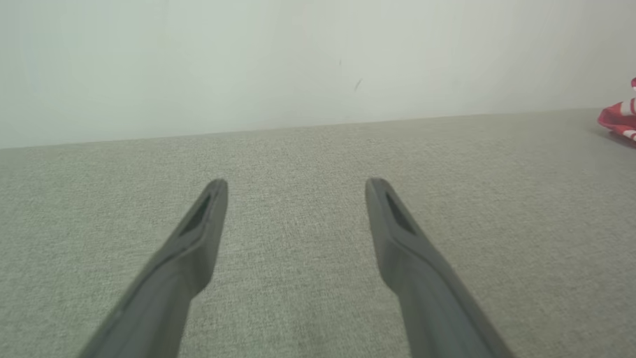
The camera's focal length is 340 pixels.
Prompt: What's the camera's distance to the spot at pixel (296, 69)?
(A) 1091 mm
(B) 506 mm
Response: (B) 506 mm

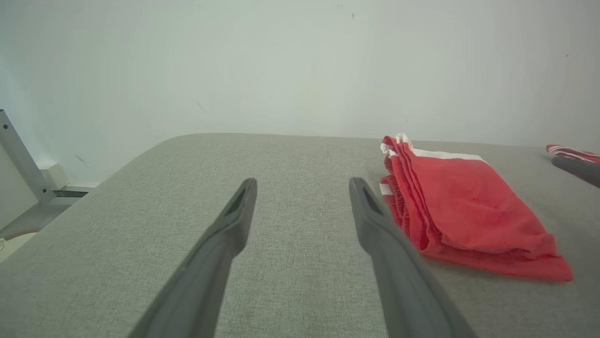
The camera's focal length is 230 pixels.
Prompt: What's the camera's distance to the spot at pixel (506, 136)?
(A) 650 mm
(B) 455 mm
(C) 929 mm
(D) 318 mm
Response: (A) 650 mm

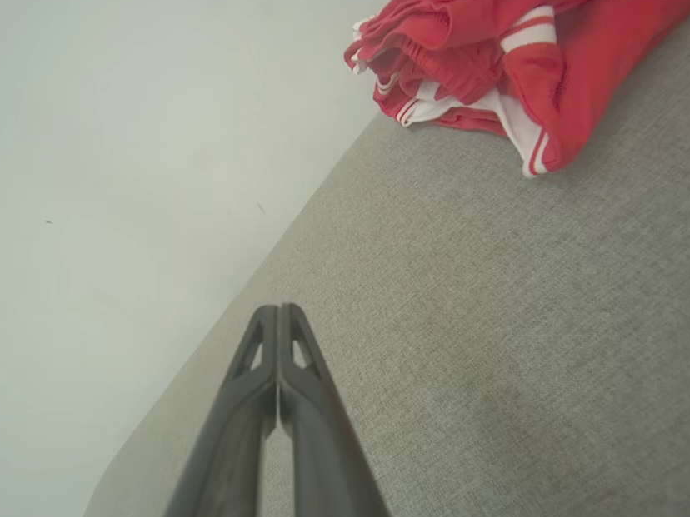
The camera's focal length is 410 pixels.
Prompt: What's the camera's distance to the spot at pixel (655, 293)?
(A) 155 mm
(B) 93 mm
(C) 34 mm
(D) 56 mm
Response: (A) 155 mm

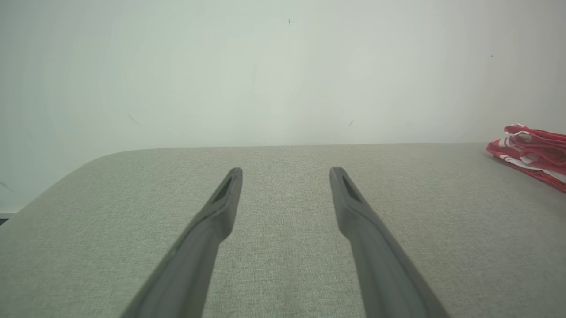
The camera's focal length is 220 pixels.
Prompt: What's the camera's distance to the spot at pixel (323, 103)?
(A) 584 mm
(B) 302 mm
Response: (A) 584 mm

